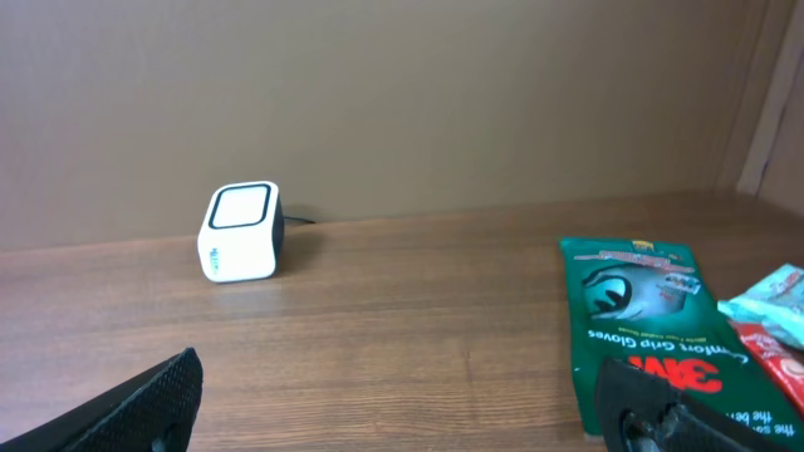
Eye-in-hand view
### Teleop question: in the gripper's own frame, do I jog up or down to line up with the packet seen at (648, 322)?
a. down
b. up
a

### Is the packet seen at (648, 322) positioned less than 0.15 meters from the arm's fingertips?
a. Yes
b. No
b

